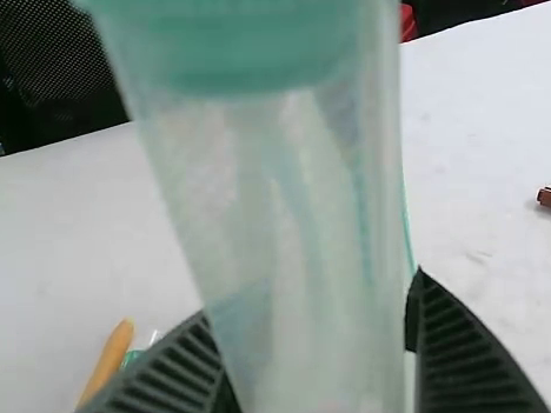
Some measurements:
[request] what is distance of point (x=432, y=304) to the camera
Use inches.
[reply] 5.0 inches
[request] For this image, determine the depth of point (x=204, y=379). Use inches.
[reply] 4.4 inches
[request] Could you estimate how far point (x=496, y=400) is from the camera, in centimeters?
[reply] 9.7 centimeters
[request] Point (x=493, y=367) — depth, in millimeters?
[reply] 104 millimeters
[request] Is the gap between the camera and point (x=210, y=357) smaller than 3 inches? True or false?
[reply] False
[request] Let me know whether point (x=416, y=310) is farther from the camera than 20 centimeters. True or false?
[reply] False
